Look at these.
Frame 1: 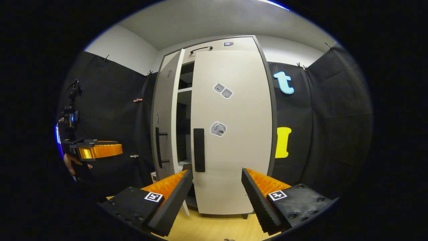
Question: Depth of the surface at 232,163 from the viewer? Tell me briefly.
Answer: Maybe 0.298 m.

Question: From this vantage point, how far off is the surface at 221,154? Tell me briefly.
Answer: Roughly 0.304 m from the viewpoint.

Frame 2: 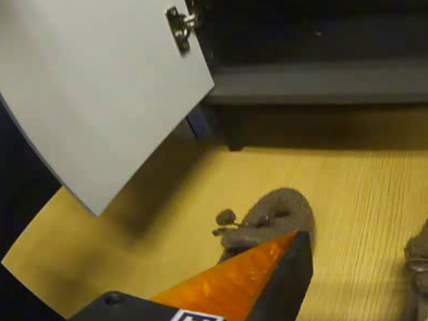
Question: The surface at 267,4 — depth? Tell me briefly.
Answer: Somewhere near 0.568 m.

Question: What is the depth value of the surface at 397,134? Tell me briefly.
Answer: Roughly 0.422 m from the viewpoint.

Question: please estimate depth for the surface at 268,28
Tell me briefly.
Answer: Roughly 0.572 m from the viewpoint.

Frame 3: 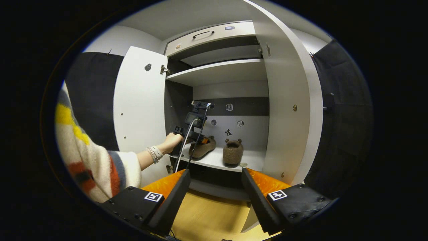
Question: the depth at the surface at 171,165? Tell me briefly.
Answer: Somewhere near 0.528 m.

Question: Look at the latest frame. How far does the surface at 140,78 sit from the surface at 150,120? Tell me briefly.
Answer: About 0.227 m.

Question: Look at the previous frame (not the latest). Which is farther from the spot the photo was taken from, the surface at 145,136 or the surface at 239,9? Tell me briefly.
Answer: It's the surface at 239,9.

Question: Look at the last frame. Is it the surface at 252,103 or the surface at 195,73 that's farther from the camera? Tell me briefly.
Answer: The surface at 252,103 is further.

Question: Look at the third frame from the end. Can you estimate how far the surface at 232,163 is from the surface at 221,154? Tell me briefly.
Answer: Best guess: 0.045 m.

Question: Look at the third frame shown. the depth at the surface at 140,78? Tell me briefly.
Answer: It's 0.339 m away.

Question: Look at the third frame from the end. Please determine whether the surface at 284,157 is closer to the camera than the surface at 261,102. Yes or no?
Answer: no

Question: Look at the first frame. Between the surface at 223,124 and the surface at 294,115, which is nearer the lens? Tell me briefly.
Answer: I'd say the surface at 223,124.

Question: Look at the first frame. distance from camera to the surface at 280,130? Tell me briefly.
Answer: The depth is 0.774 m.

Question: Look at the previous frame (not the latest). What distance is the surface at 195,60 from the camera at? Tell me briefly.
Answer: Roughly 0.432 m.

